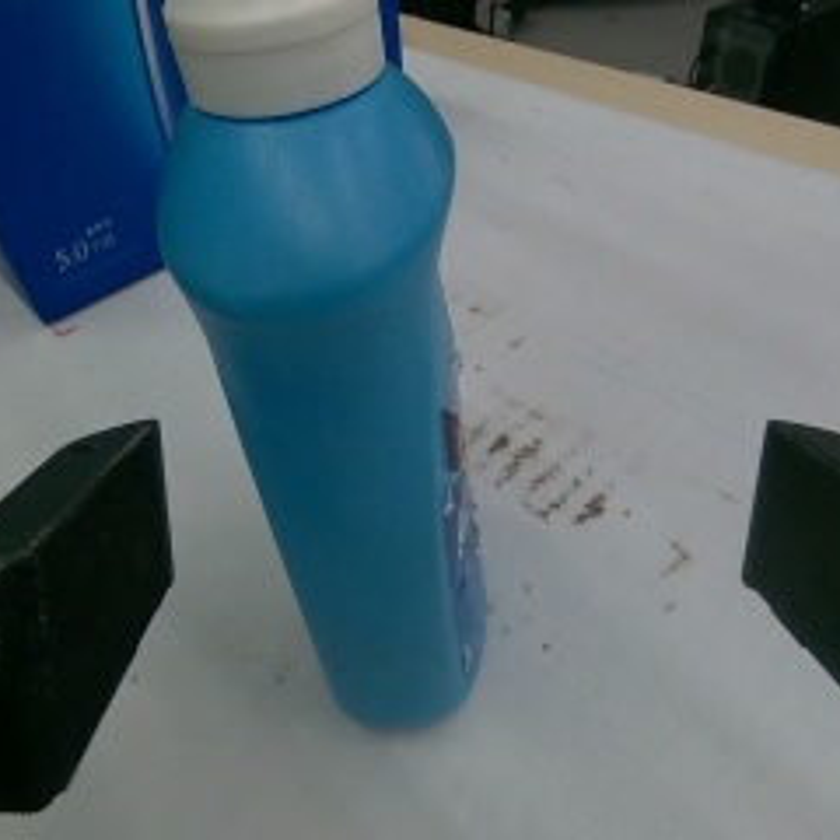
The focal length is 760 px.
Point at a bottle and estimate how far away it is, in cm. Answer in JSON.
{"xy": [309, 180], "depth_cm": 11.7}
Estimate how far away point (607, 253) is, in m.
0.376
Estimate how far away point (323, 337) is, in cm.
12.7
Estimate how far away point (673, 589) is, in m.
0.242
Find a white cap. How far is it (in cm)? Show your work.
Position in the image: (278, 57)
Edge pixels: (180, 59), (383, 59)
Size in the image = 383 - 180 = 203 px
Real size ≈ 3.1 cm
Distance = focal length * real size / size in the image = 760 * 3.1 / 203 = 11.6 cm
